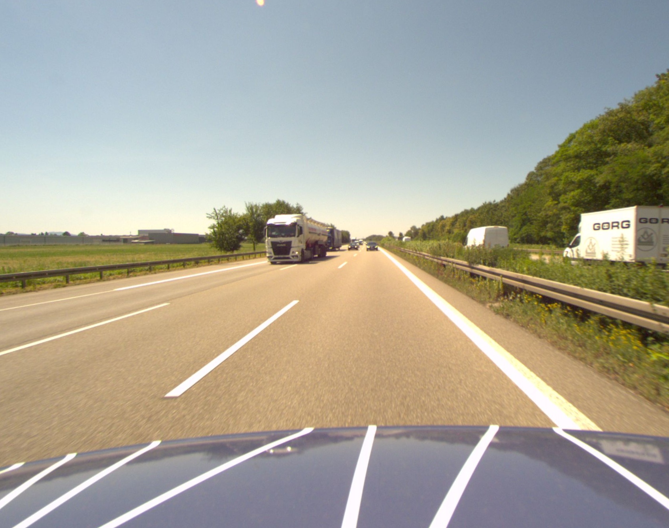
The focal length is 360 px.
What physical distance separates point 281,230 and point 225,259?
11.2m

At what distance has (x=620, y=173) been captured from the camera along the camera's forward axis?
34.6m

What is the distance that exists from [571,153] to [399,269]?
43415 mm

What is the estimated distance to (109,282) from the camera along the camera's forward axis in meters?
18.8

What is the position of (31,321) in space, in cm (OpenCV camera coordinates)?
(-711, 133, 948)

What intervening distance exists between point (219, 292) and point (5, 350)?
6661mm

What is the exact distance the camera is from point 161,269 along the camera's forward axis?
2718cm

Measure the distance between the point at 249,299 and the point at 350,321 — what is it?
4708 mm

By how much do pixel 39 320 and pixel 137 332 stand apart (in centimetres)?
362

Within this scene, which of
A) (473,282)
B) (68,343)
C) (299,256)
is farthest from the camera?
(299,256)

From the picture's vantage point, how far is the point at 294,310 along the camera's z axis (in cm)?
918

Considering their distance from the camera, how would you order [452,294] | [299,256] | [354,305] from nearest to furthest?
[354,305], [452,294], [299,256]

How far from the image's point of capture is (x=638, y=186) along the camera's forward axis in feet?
119

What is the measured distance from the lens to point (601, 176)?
42.4m

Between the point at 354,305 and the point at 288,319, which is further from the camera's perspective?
the point at 354,305

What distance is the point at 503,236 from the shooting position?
22.7 meters

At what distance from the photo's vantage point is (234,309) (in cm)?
968

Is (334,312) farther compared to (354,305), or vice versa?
(354,305)

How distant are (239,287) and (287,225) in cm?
1331

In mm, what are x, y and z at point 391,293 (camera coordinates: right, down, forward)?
(1827, 909, 11124)

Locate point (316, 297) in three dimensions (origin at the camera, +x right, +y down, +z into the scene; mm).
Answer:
(-473, 997, 11089)

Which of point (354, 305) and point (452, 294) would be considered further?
point (452, 294)

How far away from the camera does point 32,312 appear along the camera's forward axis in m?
10.8
